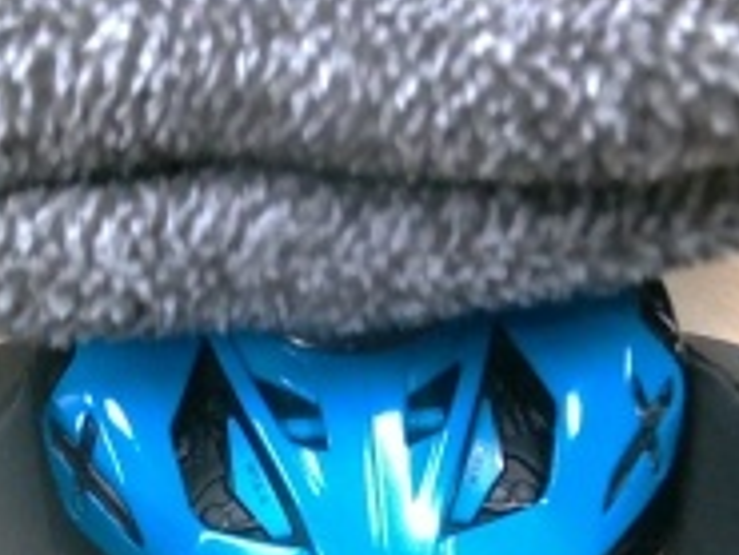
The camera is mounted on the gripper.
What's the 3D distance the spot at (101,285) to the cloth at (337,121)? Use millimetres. 20 mm
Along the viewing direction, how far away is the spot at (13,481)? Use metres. 0.080 m
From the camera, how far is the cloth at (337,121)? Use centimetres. 5.8 cm
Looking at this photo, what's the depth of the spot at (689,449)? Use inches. 3.7 in
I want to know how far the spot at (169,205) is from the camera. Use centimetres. 6.0 cm
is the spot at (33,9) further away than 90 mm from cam nope
